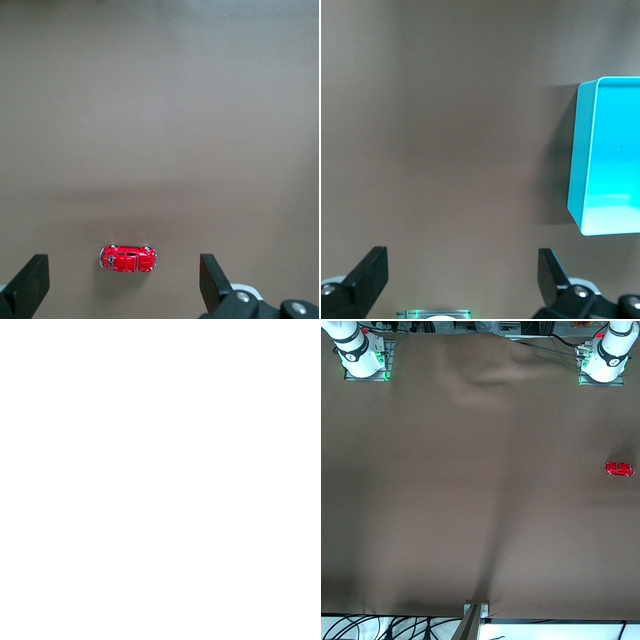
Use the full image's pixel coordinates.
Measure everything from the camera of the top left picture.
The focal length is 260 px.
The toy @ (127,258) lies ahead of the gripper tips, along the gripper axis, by 323 millimeters.
